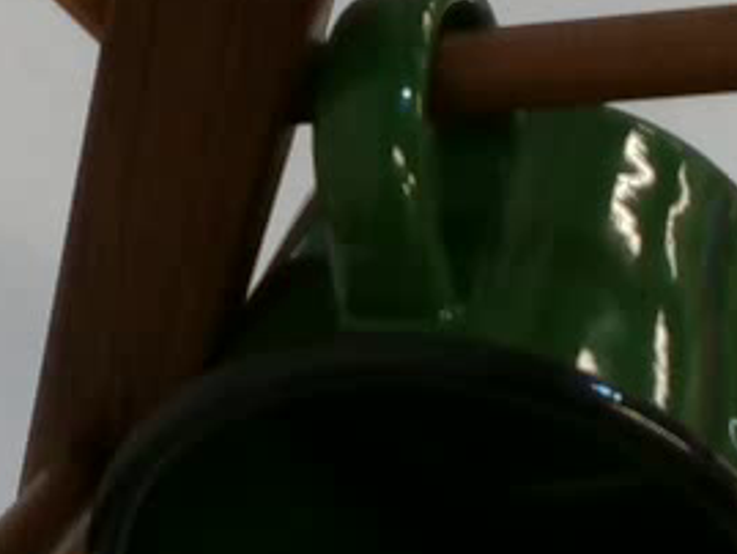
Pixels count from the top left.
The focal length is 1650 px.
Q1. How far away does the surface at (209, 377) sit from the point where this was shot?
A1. In this image, the depth of the surface at (209, 377) is roughly 19.8 centimetres.

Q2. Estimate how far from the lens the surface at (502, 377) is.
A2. The estimated depth of the surface at (502, 377) from the camera is 18.7 centimetres.

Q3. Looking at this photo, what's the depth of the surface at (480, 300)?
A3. From the lens, the surface at (480, 300) is about 19.5 centimetres away.

